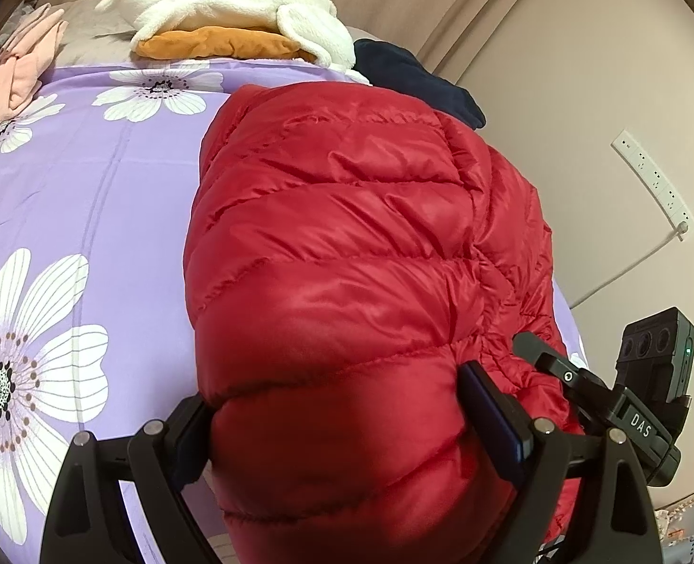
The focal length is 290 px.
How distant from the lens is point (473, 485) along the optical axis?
0.072m

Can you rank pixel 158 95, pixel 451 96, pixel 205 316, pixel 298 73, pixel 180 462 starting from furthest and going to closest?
pixel 451 96, pixel 298 73, pixel 158 95, pixel 205 316, pixel 180 462

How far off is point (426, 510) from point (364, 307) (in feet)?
0.214

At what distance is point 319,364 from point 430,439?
40 millimetres

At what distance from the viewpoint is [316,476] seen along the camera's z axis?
6.6 cm

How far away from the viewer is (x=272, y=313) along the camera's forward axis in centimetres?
7.4

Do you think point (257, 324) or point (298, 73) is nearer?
point (257, 324)

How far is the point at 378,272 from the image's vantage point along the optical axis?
8.5 cm

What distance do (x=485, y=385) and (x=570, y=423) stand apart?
0.251 ft

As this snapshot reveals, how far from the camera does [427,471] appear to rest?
0.234ft

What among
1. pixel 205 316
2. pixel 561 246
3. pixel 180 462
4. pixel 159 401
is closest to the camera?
pixel 180 462

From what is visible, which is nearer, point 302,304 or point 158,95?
point 302,304

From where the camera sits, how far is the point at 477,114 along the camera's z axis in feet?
1.707

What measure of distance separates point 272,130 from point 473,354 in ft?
0.388

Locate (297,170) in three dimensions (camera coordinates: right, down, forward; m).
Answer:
(-0.017, -0.038, 0.093)

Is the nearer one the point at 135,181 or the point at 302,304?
the point at 302,304

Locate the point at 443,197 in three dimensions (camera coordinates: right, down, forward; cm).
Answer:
(3.5, -3.1, 10.0)

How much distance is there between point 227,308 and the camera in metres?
0.080

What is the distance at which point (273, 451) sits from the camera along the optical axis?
70mm

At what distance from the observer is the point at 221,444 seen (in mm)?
76

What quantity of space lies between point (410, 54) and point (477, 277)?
617 millimetres

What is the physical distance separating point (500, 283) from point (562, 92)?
4.515 feet

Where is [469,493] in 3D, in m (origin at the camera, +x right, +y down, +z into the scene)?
(0.040, 0.069, 0.071)
